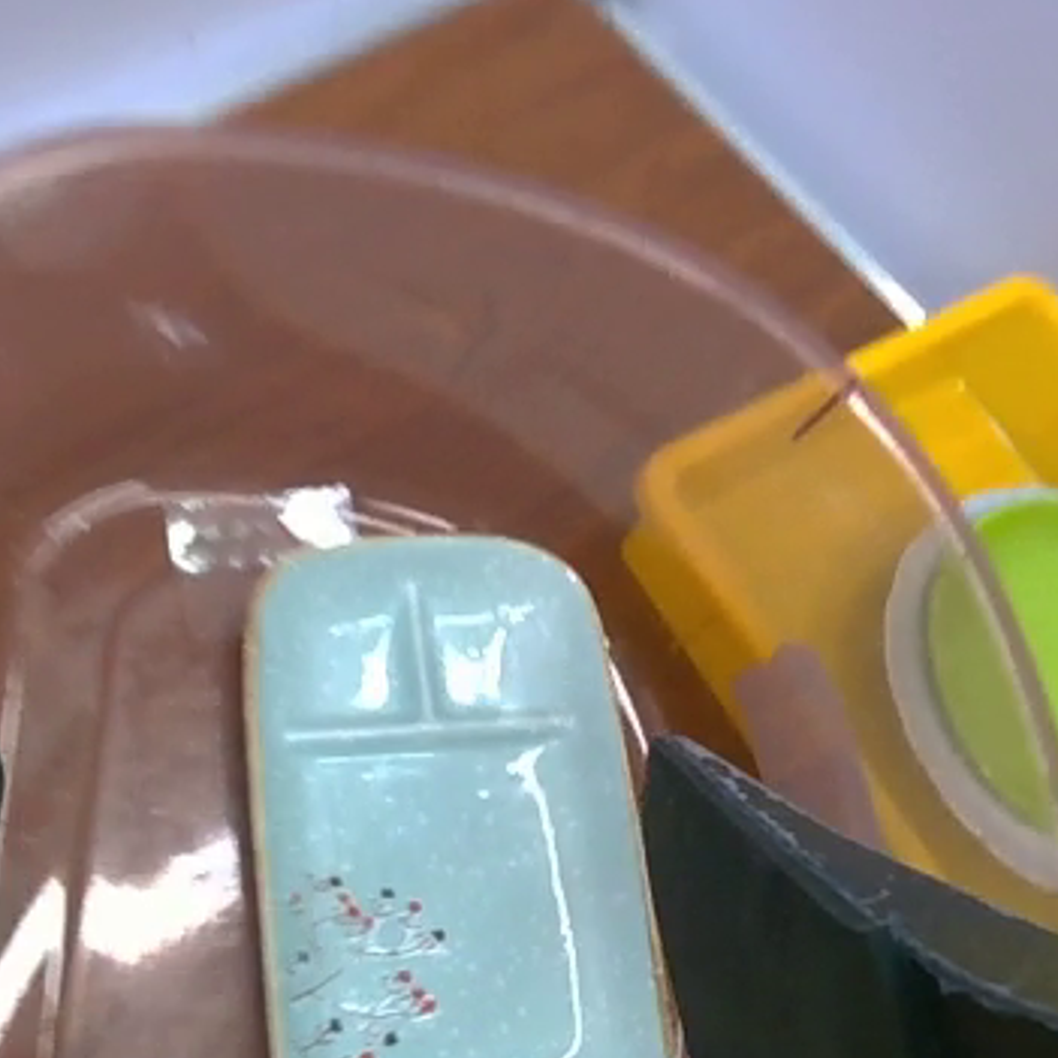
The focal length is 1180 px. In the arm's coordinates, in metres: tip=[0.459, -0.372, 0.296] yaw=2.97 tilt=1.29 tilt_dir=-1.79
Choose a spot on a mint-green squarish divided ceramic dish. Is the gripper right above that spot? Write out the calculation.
Mint-green squarish divided ceramic dish: at (471, 1029)
Where the gripper would land: (199, 993)
Offset right in the picture ≈ 0.091 m
Offset up in the picture ≈ -0.012 m
Picture right, in the arm's axes = (cos(yaw), sin(yaw)) = (cos(2.97), sin(2.97)) = (-0.985, 0.171)
Picture up, in the arm's axes = (-sin(yaw), cos(yaw)) = (-0.171, -0.985)
Move = offset right × picture right + offset up × picture up = 0.091 × (-0.985, 0.171) + (-0.012) × (-0.171, -0.985) = (-0.088, 0.027) m
New position = tip + move = (0.459, -0.372) + (-0.088, 0.027) = (0.371, -0.345) m
Length of the move = √((-0.088)² + 0.027²) = 0.092 m
Lined up (within 0.02 m)? 0.092 ≥ 0.02, so no
